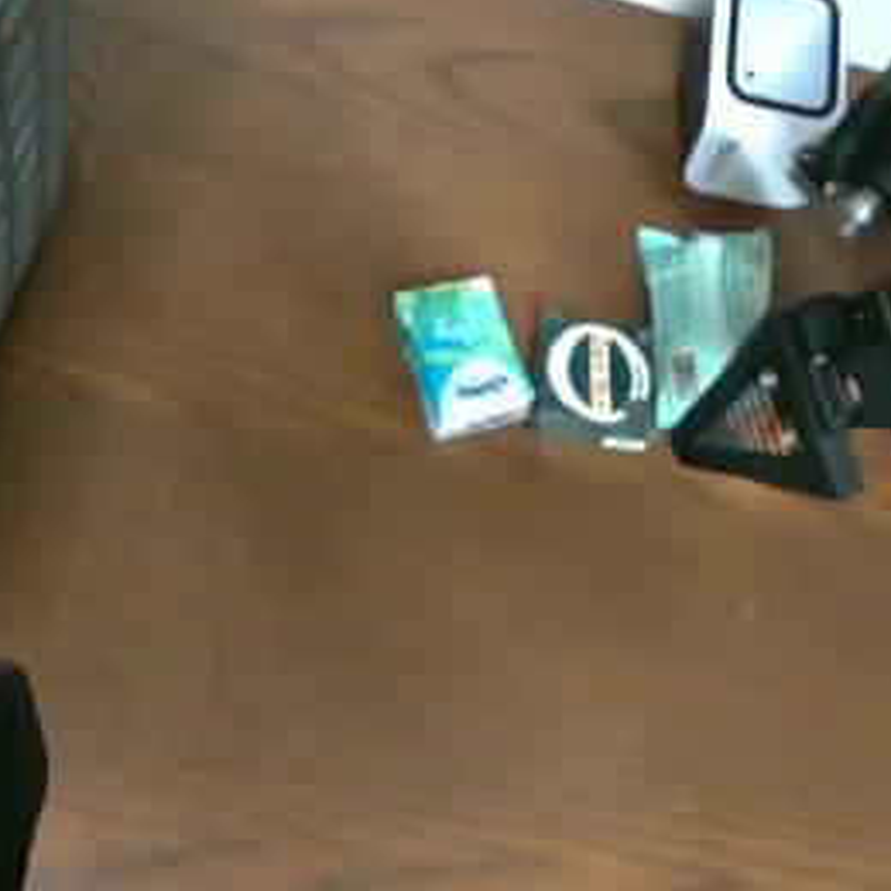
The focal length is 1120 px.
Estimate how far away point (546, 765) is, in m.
0.500
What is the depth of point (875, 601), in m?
0.589
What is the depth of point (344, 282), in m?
0.584
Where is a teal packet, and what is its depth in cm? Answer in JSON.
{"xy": [450, 330], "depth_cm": 55.7}
